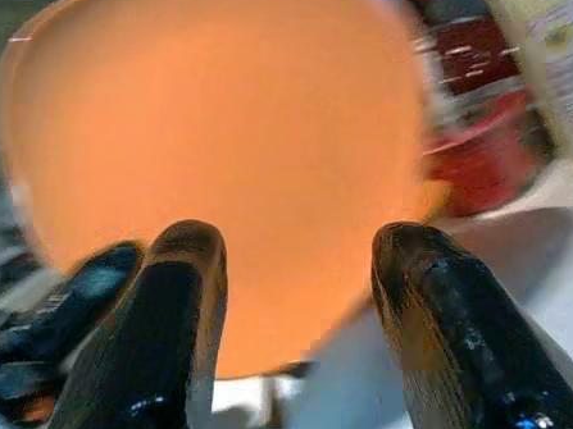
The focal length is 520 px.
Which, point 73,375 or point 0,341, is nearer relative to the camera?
point 73,375

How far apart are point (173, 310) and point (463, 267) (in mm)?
41

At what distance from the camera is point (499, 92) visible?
566 mm

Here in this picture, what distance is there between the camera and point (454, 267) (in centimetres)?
7.5

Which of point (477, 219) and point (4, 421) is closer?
point (4, 421)

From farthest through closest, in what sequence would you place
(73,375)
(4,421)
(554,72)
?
(554,72)
(4,421)
(73,375)

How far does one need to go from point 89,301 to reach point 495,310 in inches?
8.33

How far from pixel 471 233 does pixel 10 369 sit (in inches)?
16.72

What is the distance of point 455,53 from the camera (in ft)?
1.924

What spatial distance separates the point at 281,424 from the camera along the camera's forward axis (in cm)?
39.2

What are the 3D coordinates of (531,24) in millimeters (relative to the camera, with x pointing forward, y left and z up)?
(463, -217, 168)

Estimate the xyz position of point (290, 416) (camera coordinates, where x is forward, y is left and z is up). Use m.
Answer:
(0.394, -0.002, -0.153)

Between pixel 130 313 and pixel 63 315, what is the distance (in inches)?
7.72

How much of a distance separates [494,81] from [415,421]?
55.6cm

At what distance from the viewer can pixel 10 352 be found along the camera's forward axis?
0.241 meters

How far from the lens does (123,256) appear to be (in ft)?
0.785

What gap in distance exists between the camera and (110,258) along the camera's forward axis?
0.795 ft

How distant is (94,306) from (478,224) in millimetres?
405

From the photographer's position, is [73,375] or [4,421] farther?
[4,421]

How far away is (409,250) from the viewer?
84 millimetres

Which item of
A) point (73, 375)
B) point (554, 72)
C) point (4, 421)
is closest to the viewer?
point (73, 375)

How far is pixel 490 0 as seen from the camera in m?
0.493

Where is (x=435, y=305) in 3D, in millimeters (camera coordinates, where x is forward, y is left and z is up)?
(70, -20, -12)
